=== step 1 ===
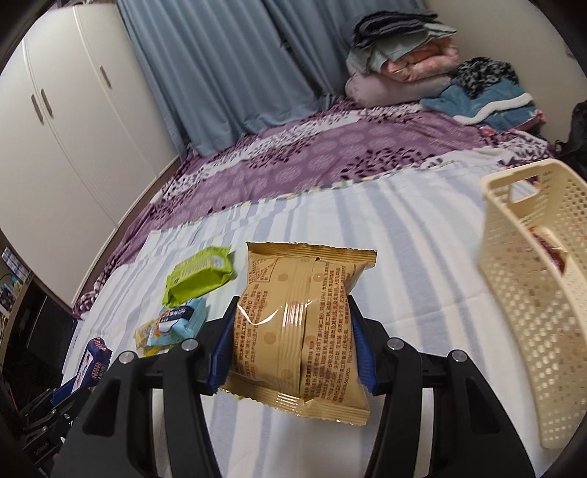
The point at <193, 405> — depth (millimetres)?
46 millimetres.
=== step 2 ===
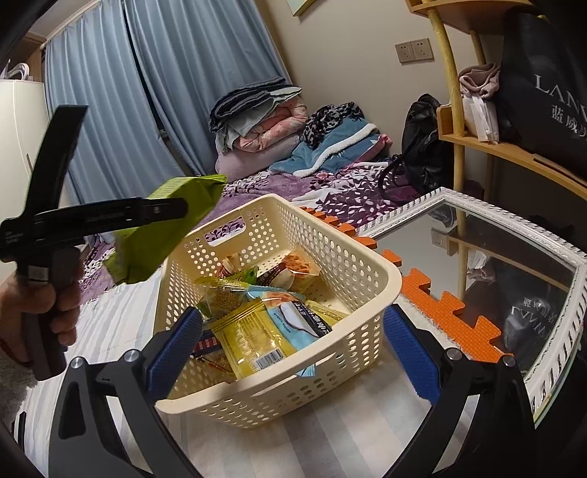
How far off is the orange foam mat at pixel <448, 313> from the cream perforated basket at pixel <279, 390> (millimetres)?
191 millimetres.
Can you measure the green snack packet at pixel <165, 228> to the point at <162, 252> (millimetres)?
21 millimetres.
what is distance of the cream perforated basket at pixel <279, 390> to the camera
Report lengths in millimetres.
133 millimetres.
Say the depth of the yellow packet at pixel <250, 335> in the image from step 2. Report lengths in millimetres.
163 millimetres.
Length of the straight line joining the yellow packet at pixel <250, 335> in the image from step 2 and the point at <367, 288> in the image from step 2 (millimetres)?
104 millimetres.
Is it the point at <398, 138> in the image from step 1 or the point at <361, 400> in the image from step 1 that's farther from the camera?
The point at <398, 138> in the image from step 1.
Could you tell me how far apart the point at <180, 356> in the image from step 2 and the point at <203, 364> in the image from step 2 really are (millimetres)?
117 millimetres.
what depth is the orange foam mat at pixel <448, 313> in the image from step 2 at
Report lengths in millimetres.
196 millimetres.
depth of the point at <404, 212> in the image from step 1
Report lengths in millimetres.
320 millimetres.
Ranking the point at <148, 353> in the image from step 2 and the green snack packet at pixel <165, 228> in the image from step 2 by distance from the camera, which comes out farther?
The green snack packet at pixel <165, 228> in the image from step 2.
